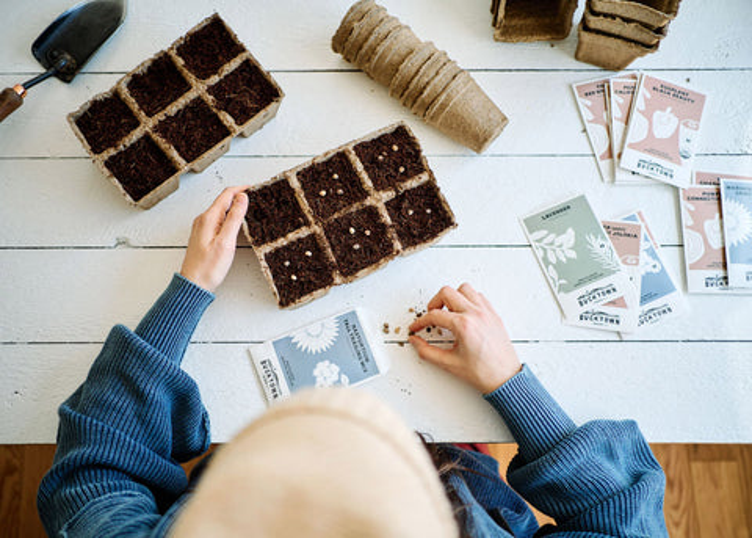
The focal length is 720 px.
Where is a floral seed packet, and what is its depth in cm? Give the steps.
Location: (318, 356)
Edge pixels: (256, 370), (375, 341)
Apparent size = sqrt((375 - 256)^2 + (370 - 341)^2) = 122 px
Physical size ≈ 10.4 cm
Distance = focal length * physical size / apparent size = 720 * 10.4 / 122 = 61.4 cm
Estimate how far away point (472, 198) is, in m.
0.640
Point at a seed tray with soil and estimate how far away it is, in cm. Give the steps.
Location: (177, 110)
Edge pixels: (96, 163), (256, 60)
Apparent size = sqrt((256 - 96)^2 + (163 - 60)^2) = 190 px
Physical size ≈ 16.2 cm
Distance = focal length * physical size / apparent size = 720 * 16.2 / 190 = 61.4 cm
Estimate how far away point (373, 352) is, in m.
0.614
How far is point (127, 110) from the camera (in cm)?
61.3
